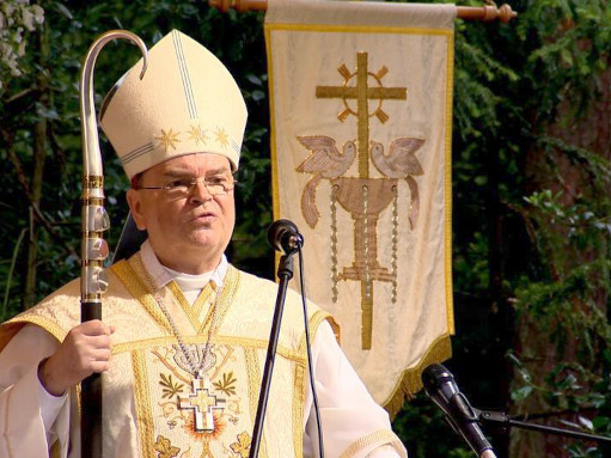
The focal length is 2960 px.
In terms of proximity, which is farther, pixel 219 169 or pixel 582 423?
pixel 582 423

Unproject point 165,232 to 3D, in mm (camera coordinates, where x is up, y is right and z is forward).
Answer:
(-10, -408, 8632)

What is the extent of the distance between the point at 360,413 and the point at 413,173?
3.30 metres

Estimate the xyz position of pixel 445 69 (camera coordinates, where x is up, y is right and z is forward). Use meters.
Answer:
(0.65, 0.57, 12.02)

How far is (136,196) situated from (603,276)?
6.81 meters

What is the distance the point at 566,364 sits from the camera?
45.4 ft

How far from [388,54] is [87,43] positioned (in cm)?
492

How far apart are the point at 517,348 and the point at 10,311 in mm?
2744

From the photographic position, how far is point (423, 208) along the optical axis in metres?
12.0

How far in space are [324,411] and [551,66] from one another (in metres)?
6.91

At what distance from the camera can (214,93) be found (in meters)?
9.08

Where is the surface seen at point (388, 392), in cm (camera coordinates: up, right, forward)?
(-65, 33, 1172)

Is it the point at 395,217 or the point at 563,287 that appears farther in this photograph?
the point at 563,287

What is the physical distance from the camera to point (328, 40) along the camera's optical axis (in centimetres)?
1177

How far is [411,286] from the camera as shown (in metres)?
11.9

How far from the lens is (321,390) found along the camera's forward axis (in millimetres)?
8844

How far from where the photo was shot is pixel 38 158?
1572cm

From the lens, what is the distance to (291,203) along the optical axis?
11.6m

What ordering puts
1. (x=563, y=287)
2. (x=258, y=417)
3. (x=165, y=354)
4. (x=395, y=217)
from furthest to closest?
(x=563, y=287)
(x=395, y=217)
(x=165, y=354)
(x=258, y=417)

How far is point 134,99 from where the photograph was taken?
8906mm

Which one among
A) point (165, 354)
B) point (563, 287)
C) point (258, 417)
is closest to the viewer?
point (258, 417)

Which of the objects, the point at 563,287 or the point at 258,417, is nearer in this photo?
the point at 258,417

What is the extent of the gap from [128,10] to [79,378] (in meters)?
8.35
